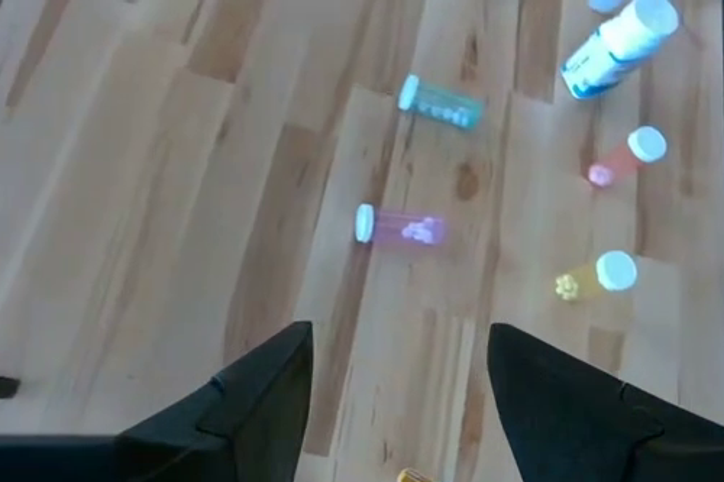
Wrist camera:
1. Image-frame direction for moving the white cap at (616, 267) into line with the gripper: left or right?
left
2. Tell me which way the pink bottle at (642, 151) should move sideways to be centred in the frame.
left
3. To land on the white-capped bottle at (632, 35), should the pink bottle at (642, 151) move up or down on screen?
up
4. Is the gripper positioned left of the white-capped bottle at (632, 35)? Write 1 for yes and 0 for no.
1
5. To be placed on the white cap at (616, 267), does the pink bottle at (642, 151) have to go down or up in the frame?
down
